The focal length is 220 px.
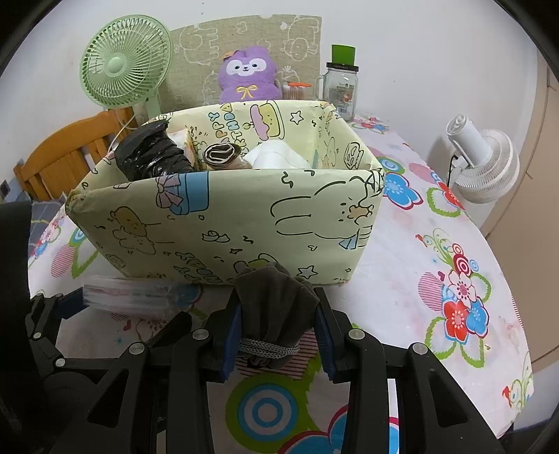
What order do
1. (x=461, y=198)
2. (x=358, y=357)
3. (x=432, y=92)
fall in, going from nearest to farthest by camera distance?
(x=358, y=357)
(x=432, y=92)
(x=461, y=198)

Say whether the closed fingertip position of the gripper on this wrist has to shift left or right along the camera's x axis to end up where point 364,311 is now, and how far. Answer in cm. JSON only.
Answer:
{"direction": "right", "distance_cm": 6.3}

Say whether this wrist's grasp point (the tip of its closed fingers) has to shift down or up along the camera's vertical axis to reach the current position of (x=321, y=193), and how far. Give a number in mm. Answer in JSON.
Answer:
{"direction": "up", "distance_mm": 56}

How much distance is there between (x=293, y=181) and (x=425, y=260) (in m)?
0.165

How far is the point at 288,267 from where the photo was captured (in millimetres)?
135

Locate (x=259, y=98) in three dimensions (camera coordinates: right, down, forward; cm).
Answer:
(-3.9, -30.1, 38.7)

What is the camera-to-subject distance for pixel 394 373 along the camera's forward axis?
62 mm

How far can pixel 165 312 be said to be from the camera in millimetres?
142

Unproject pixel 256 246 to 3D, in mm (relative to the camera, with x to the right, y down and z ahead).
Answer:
(-12, 4, 118)

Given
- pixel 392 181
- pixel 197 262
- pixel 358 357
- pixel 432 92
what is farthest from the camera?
pixel 432 92

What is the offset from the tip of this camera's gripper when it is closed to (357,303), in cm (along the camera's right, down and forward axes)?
(5.9, 1.2, 2.0)

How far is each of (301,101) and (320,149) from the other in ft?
0.187

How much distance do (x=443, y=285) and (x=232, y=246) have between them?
184 mm

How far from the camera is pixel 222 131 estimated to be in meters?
0.202

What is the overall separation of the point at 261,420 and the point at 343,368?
0.080 m

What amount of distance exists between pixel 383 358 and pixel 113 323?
195mm

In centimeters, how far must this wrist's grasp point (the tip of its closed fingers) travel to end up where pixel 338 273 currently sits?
4.4

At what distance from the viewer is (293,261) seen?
0.131m

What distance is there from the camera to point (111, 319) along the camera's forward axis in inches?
5.37

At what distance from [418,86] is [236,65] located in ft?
1.759

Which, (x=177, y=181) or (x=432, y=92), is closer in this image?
(x=177, y=181)

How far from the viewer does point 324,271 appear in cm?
13.9

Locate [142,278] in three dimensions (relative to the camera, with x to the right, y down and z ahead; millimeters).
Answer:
(-111, 32, 150)

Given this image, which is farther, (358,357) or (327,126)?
(327,126)

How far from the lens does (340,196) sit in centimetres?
9.3

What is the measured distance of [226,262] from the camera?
5.11 inches

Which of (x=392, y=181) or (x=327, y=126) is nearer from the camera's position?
(x=327, y=126)
